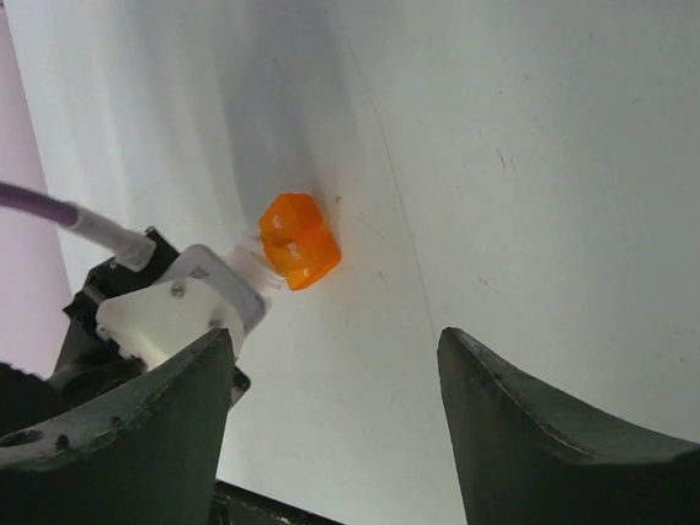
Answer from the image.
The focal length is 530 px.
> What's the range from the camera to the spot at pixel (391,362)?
Approx. 326 mm
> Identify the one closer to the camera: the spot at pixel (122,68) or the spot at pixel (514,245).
The spot at pixel (514,245)
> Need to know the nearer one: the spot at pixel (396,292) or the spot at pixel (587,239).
The spot at pixel (587,239)
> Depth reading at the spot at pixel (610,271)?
Approx. 223 mm
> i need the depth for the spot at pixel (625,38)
Approx. 205 mm
